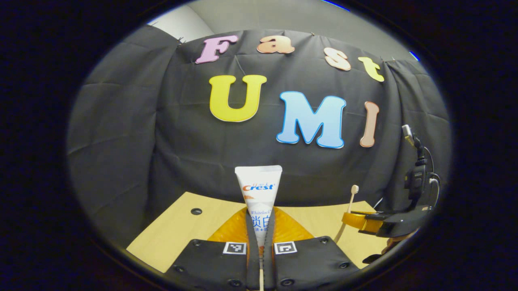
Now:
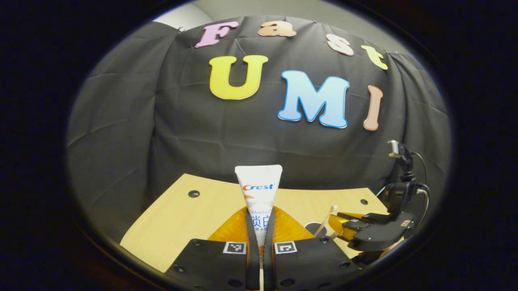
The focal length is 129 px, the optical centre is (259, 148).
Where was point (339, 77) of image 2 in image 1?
[336, 96]
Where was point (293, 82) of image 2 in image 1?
[291, 104]
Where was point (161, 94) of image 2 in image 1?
[162, 111]
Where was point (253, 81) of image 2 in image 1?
[252, 103]
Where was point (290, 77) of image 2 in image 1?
[288, 98]
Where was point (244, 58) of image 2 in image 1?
[243, 78]
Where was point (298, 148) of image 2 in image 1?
[296, 168]
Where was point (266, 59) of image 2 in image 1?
[265, 79]
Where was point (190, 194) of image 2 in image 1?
[192, 211]
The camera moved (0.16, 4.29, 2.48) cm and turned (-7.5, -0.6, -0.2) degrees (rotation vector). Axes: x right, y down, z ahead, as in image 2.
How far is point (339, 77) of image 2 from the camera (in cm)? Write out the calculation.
Same point in image 1: (336, 96)
Lens distortion: too large to triangulate
Depth by eye ≈ 54.6 cm
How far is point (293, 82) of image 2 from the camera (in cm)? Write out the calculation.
Same point in image 1: (291, 104)
Lens distortion: too large to triangulate
Depth by eye ≈ 60.1 cm
